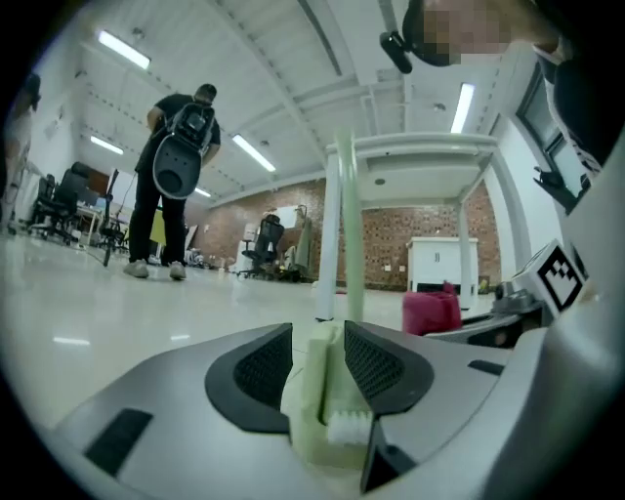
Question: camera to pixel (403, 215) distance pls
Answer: Estimated at 2.46 m.

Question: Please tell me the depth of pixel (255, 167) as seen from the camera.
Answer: Somewhere near 3.61 m.

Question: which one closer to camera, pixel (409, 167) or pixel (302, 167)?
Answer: Should be pixel (409, 167).

